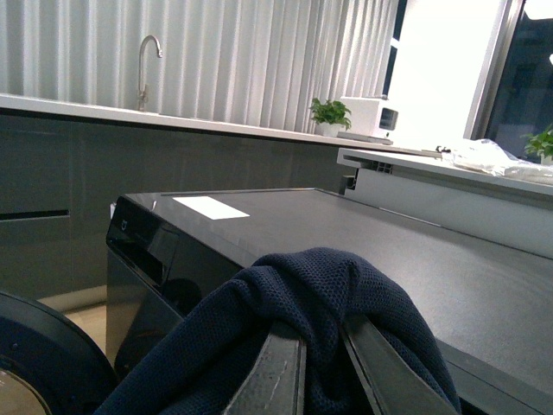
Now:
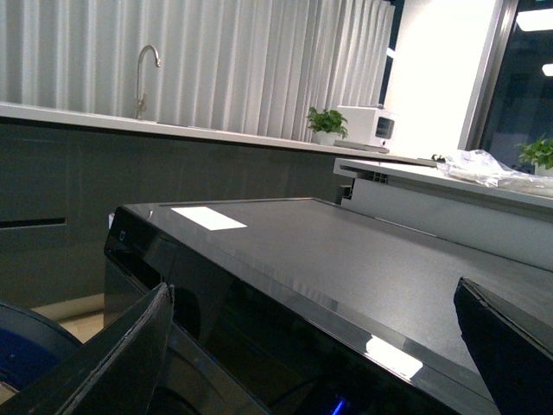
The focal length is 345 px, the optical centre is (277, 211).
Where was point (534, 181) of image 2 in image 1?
[542, 169]
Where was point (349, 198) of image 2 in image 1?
[353, 188]
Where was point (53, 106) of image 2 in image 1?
[54, 98]
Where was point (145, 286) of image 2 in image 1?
[148, 277]
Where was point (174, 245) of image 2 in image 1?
[177, 235]
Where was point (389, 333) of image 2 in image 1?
hidden
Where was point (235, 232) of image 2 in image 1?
[238, 221]
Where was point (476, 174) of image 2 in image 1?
[482, 163]
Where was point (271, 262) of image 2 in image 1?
[275, 251]
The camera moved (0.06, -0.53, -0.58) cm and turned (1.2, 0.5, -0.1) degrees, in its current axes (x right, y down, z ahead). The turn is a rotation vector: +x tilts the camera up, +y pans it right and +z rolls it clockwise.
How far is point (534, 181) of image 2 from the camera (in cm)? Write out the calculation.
Match in image 1: (542, 169)
Lens distortion: small
Corrected for the turn = (542, 169) rotated by (-1.2, -0.5, 0.1) degrees = (537, 177)
Parallax in y = 177 − 181 = -4 px, too small to triangulate
Depth ≈ 64.6 cm
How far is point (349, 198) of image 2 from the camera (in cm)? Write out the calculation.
Match in image 1: (353, 188)
Lens distortion: small
Corrected for the turn = (353, 188) rotated by (-1.2, -0.5, 0.1) degrees = (350, 195)
Parallax in y = 195 − 198 = -3 px, too small to triangulate
Depth ≈ 90.1 cm
